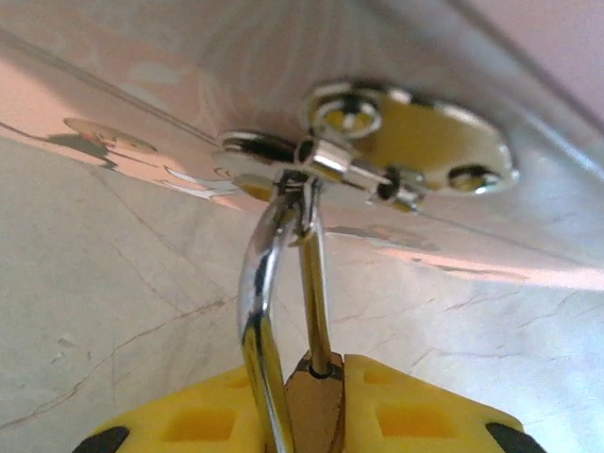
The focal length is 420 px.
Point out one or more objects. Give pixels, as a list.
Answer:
- silver hasp plate (413, 153)

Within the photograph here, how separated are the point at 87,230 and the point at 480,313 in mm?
142

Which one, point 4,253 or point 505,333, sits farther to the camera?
point 505,333

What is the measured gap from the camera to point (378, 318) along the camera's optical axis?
135 mm

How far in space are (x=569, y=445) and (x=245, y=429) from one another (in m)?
0.205

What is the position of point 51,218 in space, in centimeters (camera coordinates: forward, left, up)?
(8.7, 5.2, 0.2)

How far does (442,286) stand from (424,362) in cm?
2.8

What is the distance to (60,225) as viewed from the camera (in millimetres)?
87

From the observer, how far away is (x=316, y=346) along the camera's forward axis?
8.3cm

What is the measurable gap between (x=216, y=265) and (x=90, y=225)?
3.1 centimetres

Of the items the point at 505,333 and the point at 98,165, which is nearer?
the point at 98,165

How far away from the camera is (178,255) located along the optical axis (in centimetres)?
10.1

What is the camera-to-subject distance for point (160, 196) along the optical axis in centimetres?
9.9

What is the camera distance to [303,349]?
119 millimetres

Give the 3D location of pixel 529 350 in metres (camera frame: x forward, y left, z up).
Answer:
(0.183, -0.100, -0.054)

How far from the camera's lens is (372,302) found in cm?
13.4

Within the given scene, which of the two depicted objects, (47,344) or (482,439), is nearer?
(482,439)

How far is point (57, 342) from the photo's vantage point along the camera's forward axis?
0.087 metres
